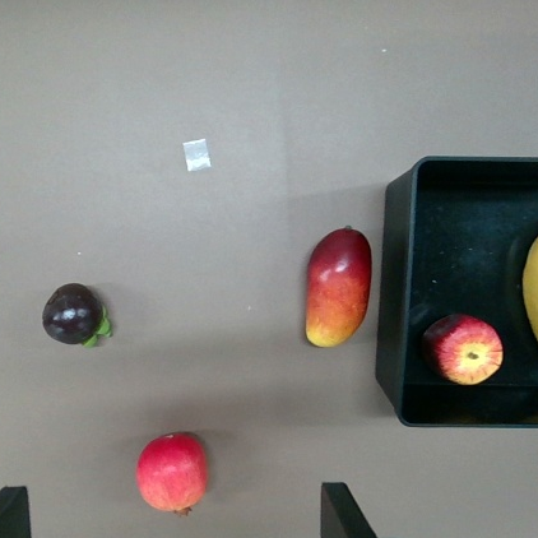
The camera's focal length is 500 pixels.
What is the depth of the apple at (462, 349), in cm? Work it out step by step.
True size ≈ 6.8 cm
Edge pixels: (462, 314), (462, 384)
Size in pixels = 384 − 314 = 70 px
Depth = focal length × true size ÷ size in pixels = 500 × 6.8 ÷ 70 = 48.6 cm
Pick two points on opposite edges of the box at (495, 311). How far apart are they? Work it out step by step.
True size ≈ 23.8 cm
Edge pixels: (494, 425), (497, 158)
Size in pixels = √((497 − 494)² + (425 − 158)²) = 267 px
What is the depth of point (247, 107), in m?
0.504
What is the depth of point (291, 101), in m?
0.503
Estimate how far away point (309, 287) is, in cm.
49.8
